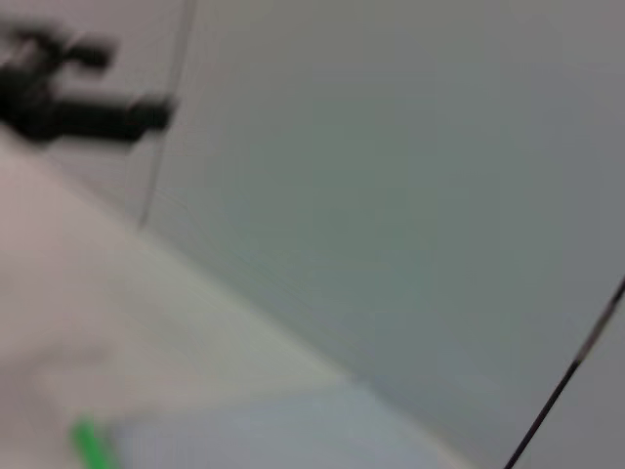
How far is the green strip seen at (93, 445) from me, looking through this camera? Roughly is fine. 34 centimeters
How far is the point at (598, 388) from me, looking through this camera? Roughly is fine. 38 centimeters
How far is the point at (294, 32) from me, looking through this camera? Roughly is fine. 48 centimeters
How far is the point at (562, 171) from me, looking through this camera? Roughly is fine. 37 centimeters
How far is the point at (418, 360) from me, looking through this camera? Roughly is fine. 45 centimeters
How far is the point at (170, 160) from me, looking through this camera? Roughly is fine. 59 centimeters
